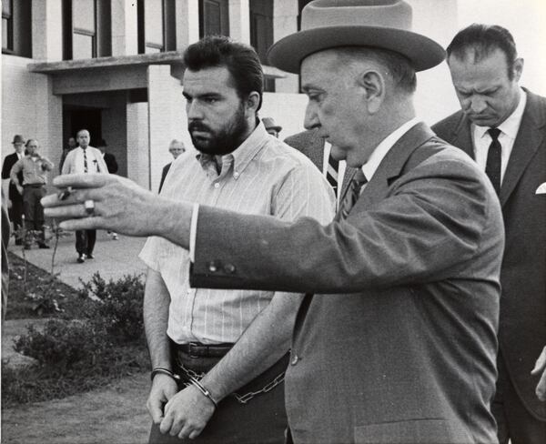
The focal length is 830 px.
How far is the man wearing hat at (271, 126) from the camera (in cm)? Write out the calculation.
Opposite edges: (262, 118), (279, 136)
Real size: about 23.7 cm
Size in the image = sqrt((279 - 262)^2 + (136 - 118)^2) = 25 px
Depth = focal length * real size / size in the image = 830 * 23.7 / 25 = 786.8 cm
